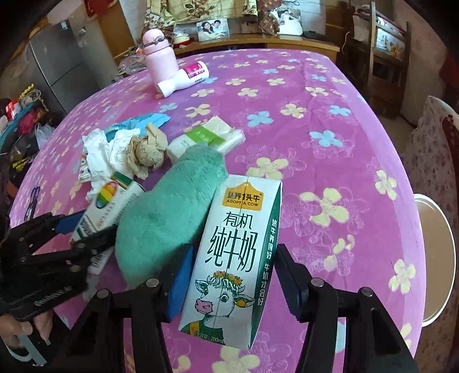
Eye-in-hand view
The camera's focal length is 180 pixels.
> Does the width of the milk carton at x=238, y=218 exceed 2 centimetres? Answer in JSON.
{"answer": true}
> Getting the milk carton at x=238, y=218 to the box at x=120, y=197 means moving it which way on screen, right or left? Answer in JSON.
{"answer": "left"}
